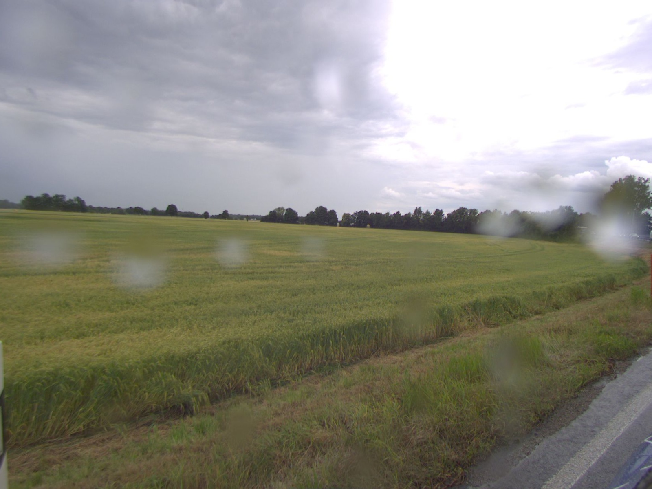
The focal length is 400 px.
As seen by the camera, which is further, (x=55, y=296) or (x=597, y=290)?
(x=597, y=290)

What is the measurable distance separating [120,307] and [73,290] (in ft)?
10.5

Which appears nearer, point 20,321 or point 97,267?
point 20,321

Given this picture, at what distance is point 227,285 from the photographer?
13.6 m

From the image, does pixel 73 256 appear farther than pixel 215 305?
Yes

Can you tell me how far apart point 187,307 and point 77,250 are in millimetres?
19778

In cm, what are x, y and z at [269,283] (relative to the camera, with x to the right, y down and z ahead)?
(-200, 132, 1449)

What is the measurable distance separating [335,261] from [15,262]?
16004mm

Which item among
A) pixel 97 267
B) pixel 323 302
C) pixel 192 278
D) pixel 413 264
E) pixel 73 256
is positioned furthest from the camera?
pixel 413 264

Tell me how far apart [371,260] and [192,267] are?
12522 millimetres

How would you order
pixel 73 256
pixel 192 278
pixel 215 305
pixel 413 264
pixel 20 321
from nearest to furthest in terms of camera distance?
pixel 20 321
pixel 215 305
pixel 192 278
pixel 73 256
pixel 413 264

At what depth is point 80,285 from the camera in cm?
1288

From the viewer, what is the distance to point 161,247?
99.4 feet

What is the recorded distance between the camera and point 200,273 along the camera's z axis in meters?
16.8

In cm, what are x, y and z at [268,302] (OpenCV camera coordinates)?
(-151, 148, 1073)

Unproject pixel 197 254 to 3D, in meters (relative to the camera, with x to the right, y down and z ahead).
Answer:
(-8.62, 0.61, 27.26)

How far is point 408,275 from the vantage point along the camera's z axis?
18831mm

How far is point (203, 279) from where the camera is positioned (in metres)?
14.9

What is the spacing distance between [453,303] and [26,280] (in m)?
13.4

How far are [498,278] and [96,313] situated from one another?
56.4ft

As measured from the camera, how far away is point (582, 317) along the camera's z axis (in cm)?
784

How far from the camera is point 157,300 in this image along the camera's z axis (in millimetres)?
10722

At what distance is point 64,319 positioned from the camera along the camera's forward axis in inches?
324
